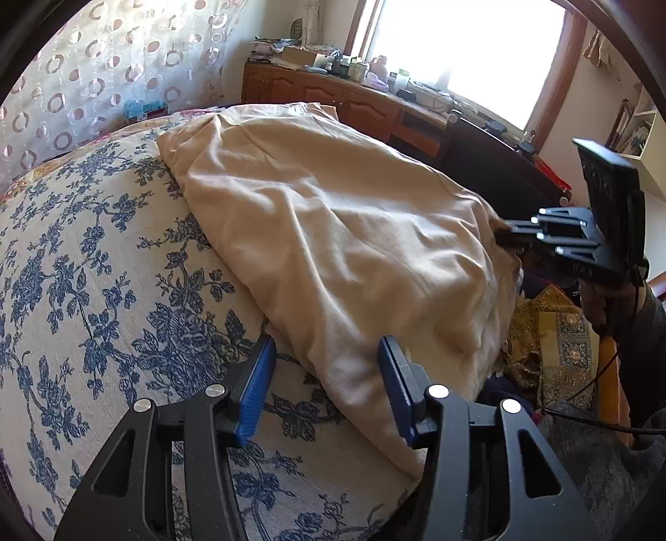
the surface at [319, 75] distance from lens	125.4 cm
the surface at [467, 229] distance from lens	16.8 cm
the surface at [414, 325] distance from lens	12.1 cm
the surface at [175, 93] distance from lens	128.0 cm
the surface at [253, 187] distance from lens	15.6 cm
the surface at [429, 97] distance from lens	117.5 cm
